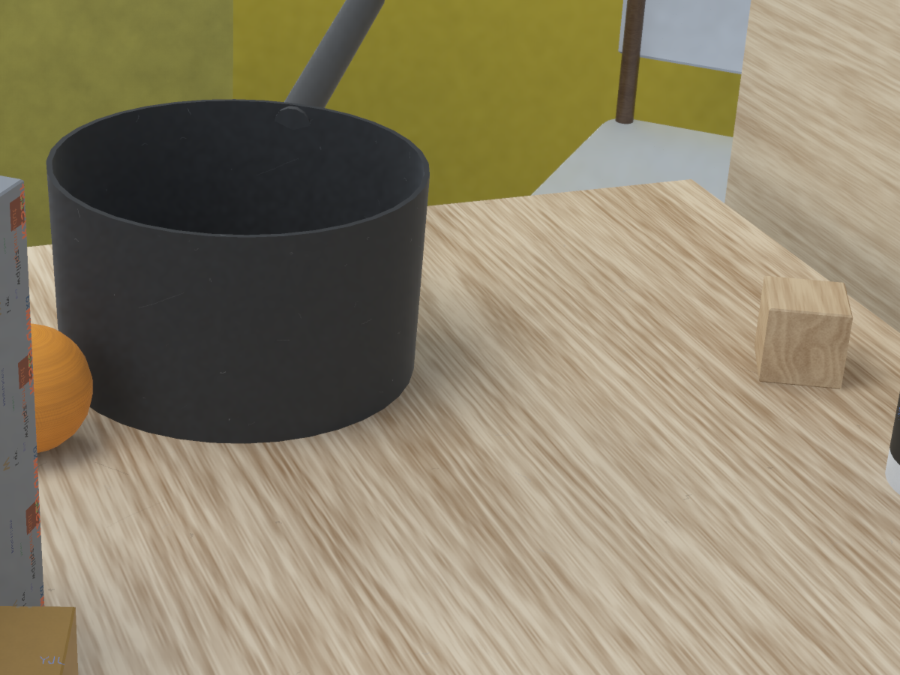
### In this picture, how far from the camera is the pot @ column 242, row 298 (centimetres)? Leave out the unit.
90.3

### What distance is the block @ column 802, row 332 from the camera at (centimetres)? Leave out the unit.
101.9

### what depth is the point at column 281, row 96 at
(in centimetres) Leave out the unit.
365.1

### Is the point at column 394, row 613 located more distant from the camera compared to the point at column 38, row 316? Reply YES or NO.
NO.

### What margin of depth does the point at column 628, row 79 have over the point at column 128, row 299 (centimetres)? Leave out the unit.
188.0

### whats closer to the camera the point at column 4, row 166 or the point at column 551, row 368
point at column 551, row 368

